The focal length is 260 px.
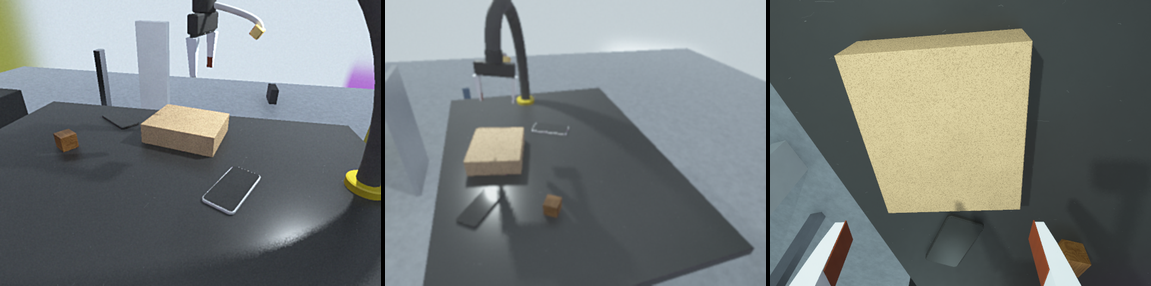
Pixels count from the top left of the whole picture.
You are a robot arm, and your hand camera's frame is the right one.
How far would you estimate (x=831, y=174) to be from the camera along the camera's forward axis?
65.71 inches

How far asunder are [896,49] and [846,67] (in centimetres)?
5.1

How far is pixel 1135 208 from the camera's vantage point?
0.425 metres

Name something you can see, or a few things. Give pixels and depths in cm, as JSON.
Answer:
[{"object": "cube", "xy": [1075, 256], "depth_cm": 45.1}, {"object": "box", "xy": [943, 117], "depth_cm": 27.4}]

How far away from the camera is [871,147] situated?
299 mm

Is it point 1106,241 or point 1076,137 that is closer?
point 1076,137

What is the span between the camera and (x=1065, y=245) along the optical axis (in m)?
0.464

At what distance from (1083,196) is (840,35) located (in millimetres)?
413

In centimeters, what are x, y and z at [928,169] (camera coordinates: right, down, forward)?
(-3.9, 3.2, 31.5)

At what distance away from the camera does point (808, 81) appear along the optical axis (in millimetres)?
320

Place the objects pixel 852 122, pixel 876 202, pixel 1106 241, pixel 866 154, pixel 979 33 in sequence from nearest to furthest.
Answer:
pixel 979 33 → pixel 852 122 → pixel 866 154 → pixel 876 202 → pixel 1106 241

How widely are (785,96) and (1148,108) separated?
0.466 meters

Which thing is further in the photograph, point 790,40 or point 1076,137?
point 1076,137

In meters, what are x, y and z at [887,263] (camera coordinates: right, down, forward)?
(-0.624, 1.034, 2.219)

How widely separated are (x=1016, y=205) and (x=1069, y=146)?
0.113 m

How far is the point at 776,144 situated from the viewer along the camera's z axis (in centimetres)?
150.8

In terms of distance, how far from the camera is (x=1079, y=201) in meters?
0.421

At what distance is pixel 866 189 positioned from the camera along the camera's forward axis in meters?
0.423
